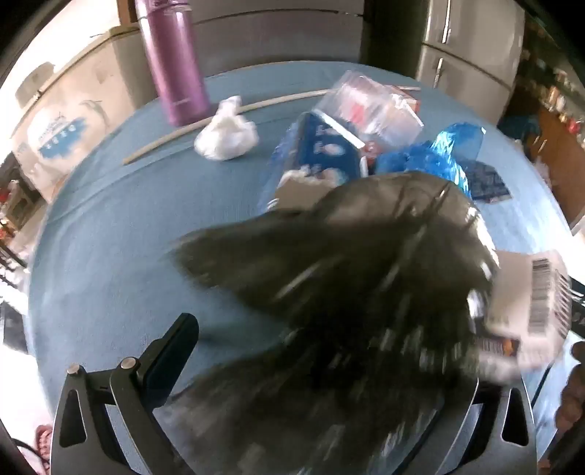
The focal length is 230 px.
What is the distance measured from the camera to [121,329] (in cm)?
10.3

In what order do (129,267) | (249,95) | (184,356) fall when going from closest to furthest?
(184,356), (129,267), (249,95)

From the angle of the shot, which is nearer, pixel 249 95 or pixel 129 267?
pixel 129 267

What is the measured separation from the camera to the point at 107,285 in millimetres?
117

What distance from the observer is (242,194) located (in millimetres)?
151

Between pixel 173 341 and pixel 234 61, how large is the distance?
0.729m

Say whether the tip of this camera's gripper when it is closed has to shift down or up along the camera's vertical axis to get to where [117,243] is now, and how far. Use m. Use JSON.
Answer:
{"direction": "up", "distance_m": 0.040}

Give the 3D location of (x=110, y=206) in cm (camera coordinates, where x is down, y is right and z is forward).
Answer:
(-4.1, -16.9, 15.5)

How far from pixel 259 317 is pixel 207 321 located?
2.8cm

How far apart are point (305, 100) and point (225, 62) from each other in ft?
1.621

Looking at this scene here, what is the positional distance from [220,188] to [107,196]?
0.134 metres

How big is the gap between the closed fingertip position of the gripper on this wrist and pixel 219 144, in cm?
14.5

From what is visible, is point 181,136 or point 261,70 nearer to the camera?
point 181,136

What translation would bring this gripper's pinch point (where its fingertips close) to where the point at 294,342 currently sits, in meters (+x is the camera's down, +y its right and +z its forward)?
(0.009, 0.001, -0.029)

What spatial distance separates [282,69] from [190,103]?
22.1cm

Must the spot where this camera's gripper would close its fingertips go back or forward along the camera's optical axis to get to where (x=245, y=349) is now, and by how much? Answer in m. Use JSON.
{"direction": "back", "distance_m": 0.028}

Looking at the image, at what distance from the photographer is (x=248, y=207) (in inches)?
5.69

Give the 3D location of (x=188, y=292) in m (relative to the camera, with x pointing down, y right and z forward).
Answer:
(0.024, -0.059, 0.116)

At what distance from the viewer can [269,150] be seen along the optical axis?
177 millimetres

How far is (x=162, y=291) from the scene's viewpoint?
0.380 ft

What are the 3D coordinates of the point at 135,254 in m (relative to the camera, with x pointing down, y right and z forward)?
(0.002, -0.110, 0.129)

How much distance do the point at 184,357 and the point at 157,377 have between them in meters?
0.022

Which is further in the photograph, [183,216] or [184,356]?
[183,216]

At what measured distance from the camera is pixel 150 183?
0.543 ft

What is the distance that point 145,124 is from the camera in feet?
0.802

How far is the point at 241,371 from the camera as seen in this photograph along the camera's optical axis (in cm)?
9.7

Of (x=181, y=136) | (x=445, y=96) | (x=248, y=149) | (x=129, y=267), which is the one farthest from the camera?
(x=445, y=96)
